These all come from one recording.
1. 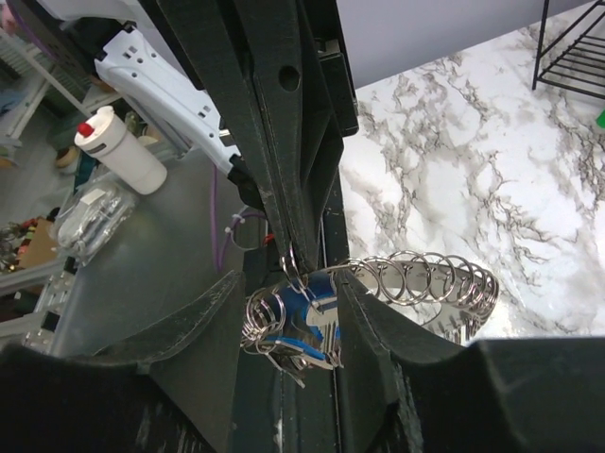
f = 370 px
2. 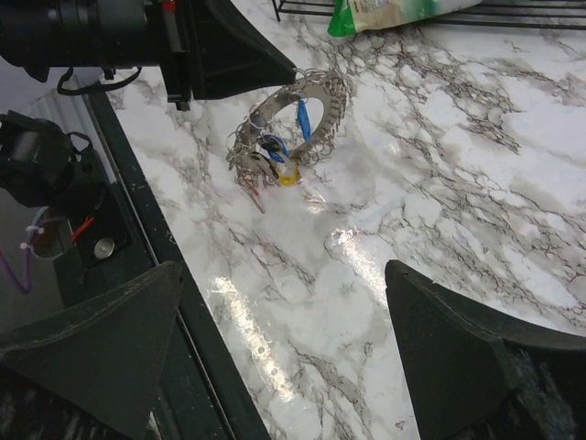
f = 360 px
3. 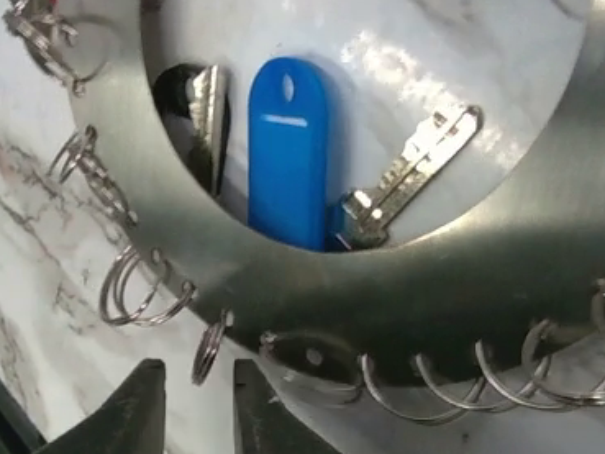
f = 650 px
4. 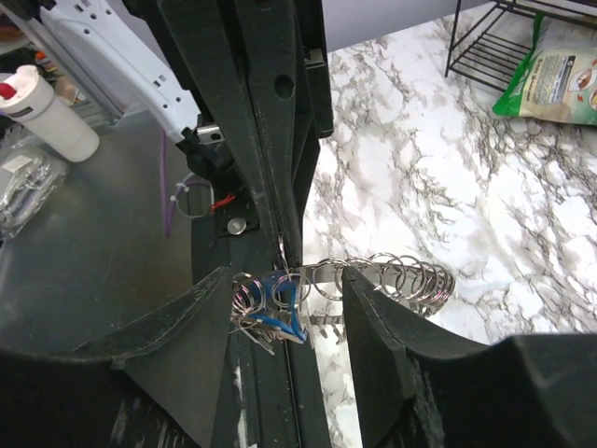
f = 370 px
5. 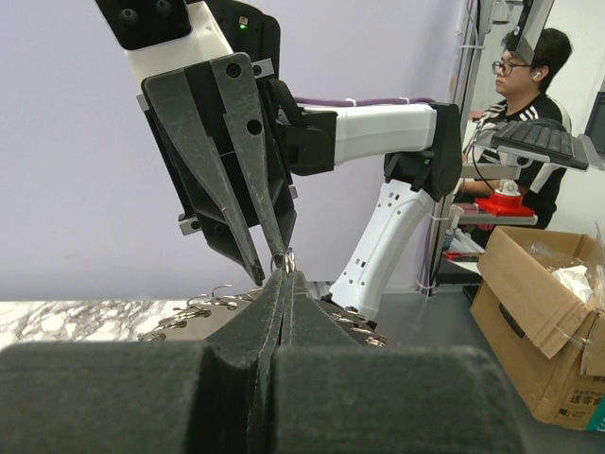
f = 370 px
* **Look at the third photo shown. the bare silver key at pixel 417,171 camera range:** 0.4 ft
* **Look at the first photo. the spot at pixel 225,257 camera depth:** 1.9 ft
